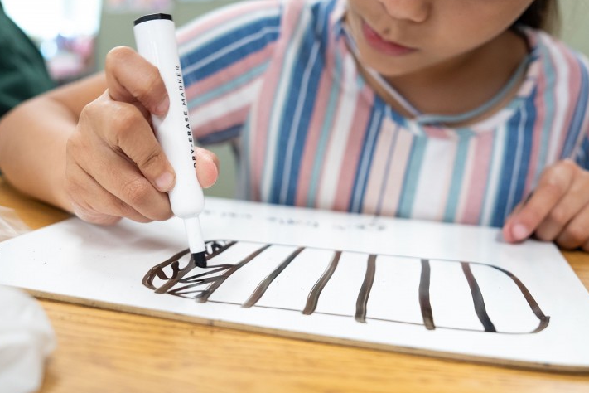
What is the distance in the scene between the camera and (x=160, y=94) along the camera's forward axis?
0.25m

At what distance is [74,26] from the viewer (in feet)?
4.59

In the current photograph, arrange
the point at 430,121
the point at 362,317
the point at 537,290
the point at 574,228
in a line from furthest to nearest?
the point at 430,121 > the point at 574,228 > the point at 537,290 > the point at 362,317

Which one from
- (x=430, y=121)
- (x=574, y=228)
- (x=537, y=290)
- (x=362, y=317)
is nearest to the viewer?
(x=362, y=317)

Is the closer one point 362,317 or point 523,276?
point 362,317

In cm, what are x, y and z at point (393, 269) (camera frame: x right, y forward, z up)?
(6, 28, -4)

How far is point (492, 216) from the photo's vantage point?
1.60ft

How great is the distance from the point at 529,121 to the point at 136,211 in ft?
1.32

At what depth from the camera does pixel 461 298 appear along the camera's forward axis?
0.82ft

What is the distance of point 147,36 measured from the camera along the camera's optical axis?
245 mm

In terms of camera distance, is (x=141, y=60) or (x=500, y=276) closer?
(x=141, y=60)

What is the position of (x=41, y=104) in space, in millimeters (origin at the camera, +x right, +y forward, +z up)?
(-233, 443, 85)

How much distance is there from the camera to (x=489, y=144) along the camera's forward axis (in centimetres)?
48

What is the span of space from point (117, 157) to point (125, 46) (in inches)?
2.3

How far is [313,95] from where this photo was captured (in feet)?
1.65

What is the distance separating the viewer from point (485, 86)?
510 millimetres

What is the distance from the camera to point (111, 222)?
0.32 m

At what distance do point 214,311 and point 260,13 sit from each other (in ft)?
1.28

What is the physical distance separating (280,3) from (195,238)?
358 mm

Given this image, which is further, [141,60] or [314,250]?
[314,250]

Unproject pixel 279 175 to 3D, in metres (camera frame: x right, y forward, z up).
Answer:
(-0.02, 0.51, 0.02)

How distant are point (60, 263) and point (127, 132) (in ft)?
0.28

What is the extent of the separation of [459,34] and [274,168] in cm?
23
